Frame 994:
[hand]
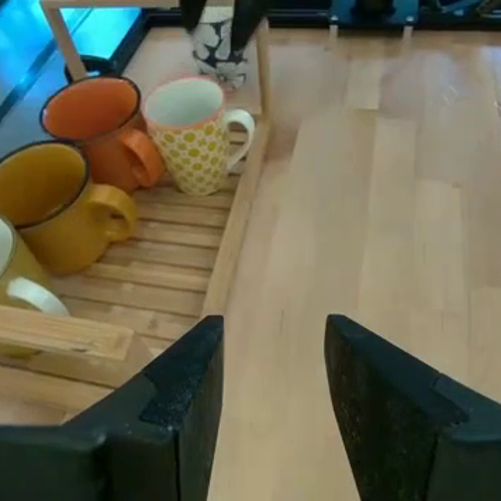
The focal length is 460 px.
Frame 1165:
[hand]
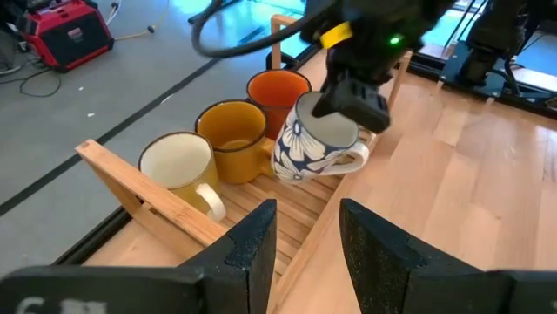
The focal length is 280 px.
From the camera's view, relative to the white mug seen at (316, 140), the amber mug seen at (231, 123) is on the left.
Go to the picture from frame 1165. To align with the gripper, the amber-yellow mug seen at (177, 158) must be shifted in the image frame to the right.
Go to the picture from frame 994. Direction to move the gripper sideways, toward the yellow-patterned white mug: left.
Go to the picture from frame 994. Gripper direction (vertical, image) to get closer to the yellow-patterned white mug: up.
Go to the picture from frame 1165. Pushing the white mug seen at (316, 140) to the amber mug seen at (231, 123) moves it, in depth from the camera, farther
